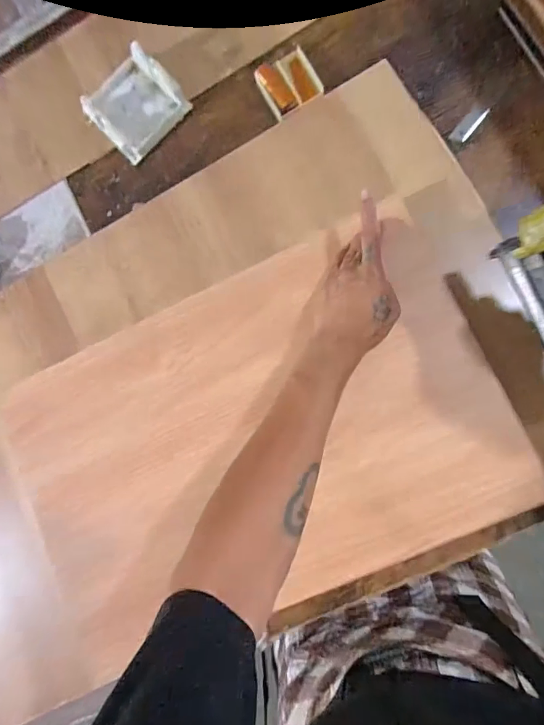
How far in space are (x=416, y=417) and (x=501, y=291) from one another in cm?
17.6

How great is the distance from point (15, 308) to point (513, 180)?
667mm

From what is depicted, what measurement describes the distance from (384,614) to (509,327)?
38.5cm

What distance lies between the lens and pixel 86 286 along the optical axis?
0.573 m

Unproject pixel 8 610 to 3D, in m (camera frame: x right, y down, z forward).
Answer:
(-0.367, 0.346, 0.597)

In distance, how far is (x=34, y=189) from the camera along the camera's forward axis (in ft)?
1.999

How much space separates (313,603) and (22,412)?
44.2 cm

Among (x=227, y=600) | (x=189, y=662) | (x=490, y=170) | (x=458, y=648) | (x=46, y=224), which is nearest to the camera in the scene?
(x=189, y=662)

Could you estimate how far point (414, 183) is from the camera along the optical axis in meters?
0.535

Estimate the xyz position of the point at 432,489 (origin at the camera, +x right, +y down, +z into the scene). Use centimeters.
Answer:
(18.0, 14.4, 48.2)

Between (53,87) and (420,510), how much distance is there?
73.7 centimetres

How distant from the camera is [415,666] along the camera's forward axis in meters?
0.419

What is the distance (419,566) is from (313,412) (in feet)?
0.865

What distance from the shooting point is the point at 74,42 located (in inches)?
23.48

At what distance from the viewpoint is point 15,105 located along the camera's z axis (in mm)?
604

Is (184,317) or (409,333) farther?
(184,317)

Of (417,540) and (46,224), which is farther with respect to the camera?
(46,224)

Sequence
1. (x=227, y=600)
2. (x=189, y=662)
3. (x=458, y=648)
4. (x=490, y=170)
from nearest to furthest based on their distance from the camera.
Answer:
(x=189, y=662) < (x=227, y=600) < (x=458, y=648) < (x=490, y=170)

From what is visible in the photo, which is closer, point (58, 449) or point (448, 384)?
point (448, 384)

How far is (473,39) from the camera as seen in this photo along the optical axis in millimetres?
532

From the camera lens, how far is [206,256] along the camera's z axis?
576mm

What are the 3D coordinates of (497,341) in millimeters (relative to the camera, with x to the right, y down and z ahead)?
(268, -25, 509)

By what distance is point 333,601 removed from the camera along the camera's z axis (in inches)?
20.15
